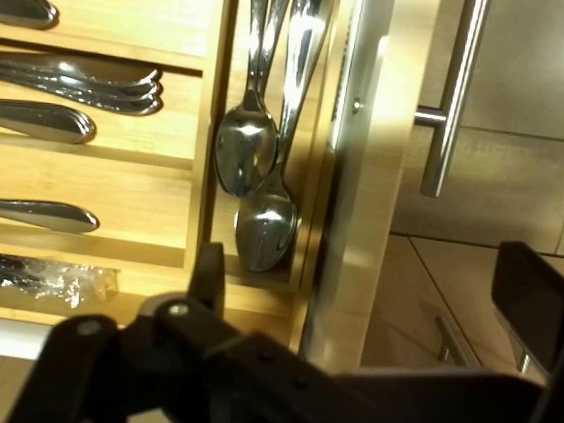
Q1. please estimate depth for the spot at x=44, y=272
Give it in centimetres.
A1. It's about 30.0 cm away.

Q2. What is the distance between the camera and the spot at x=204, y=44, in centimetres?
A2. Somewhere near 27.3 cm.

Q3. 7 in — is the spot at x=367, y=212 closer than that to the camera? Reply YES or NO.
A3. NO.

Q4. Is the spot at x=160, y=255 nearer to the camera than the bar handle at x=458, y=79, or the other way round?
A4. Pretty sure it's the bar handle at x=458, y=79.

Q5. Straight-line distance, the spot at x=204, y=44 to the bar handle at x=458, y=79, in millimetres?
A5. My estimate is 133 mm.

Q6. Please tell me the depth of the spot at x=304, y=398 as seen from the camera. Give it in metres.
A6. The camera is 0.082 m from the spot at x=304, y=398.

